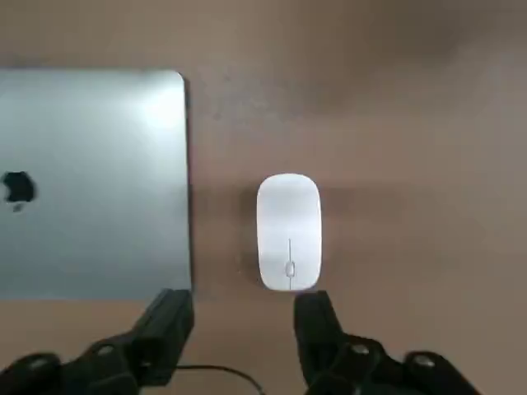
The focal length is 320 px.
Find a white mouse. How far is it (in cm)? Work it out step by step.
Position in the image: (288, 201)
Endpoints: (289, 174), (289, 290)
Span in the image = 290 - 174 = 116 px
True span ≈ 11.2 cm
Depth = focal length × true span / span in the image = 320 × 11.2 / 116 = 30.9 cm
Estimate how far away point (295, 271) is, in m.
0.301
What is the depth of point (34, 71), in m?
0.275
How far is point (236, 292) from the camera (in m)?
0.315
